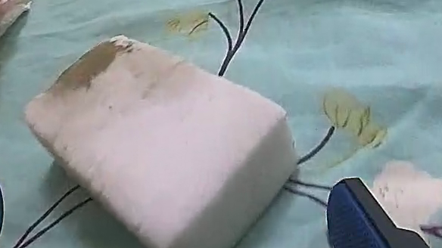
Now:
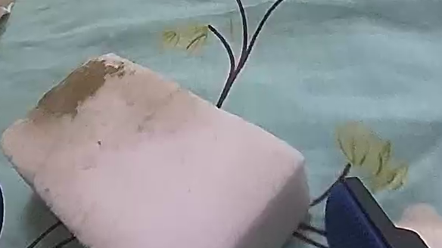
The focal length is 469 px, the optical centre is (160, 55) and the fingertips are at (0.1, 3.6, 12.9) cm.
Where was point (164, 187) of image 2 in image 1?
[166, 140]
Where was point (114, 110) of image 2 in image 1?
[123, 81]
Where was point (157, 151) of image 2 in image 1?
[161, 112]
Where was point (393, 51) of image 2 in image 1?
[374, 28]
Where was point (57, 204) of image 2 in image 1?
[74, 158]
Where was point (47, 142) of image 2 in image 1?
[64, 110]
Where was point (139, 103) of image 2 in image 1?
[145, 74]
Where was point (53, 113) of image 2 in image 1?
[70, 86]
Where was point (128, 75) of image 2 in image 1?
[135, 52]
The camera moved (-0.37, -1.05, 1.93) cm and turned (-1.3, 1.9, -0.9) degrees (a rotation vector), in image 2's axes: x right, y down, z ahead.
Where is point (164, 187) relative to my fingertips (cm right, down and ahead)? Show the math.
In image 1: (166, 140)
Lens distortion: small
Without the rotation = (166, 140) rotated by (1.3, -1.9, 0.9) degrees = (149, 129)
Disparity in y = 129 − 187 = -58 px
Pixels from centre = 129 − 55 = 74 px
Depth = (focal length × move down − pixels from centre × move ahead) ÷ disparity = (469 × (-1.05) − 74 × 1.93) ÷ (-58) = (-492.45 − 142.82) ÷ (-58) = -635.27 ÷ (-58) = 11.0 cm
Right of the camera = (x − centre x) × depth ÷ focal length = (164 − 160) × 11.0 ÷ 469 = 0.1 cm
Down from the camera = (y − centre y) × depth ÷ focal length = (187 − 55) × 11.0 ÷ 469 = 3.1 cm
Offset = (right, down, depth) − fingertips = (0.1, 3.1, 11.0) − (0.1, 3.6, 12.9) = (0.0, -0.5, -1.9) cm
Would closing now pinch that exact spot? yes
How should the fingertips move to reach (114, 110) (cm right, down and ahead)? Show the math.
In image 1: (123, 81)
Lens distortion: small
Without the rotation = (123, 81) rotated by (1.3, -1.9, 0.9) degrees = (107, 70)
Disparity in y = 70 − 110 = -40 px
Pixels from centre = 70 − 55 = 15 px
Depth = (focal length × move down − pixels from centre × move ahead) ÷ disparity = (469 × (-1.05) − 15 × 1.93) ÷ (-40) = (-492.45 − 28.95) ÷ (-40) = -521.4 ÷ (-40) = 13.0 cm
Right of the camera = (x − centre x) × depth ÷ focal length = (114 − 160) × 13.0 ÷ 469 = -1.3 cm
Down from the camera = (y − centre y) × depth ÷ focal length = (110 − 55) × 13.0 ÷ 469 = 1.5 cm
Offset = (right, down, depth) − fingertips = (-1.3, 1.5, 13.0) − (0.1, 3.6, 12.9) = (-1.4, -2.1, 0.1) cm
Would closing now pinch that exact spot? no
